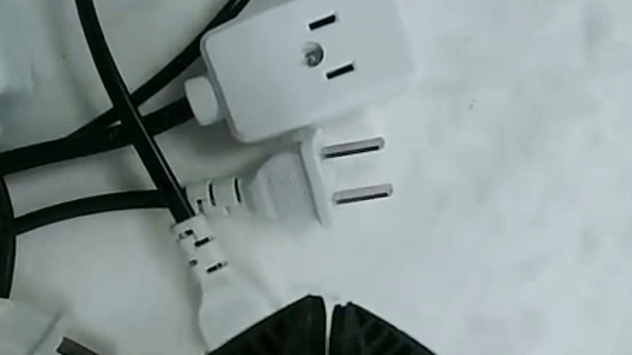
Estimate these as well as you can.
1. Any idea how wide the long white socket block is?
Around 28 millimeters.
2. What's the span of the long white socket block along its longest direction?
Around 54 millimeters.
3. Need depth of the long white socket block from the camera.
Around 150 millimeters.
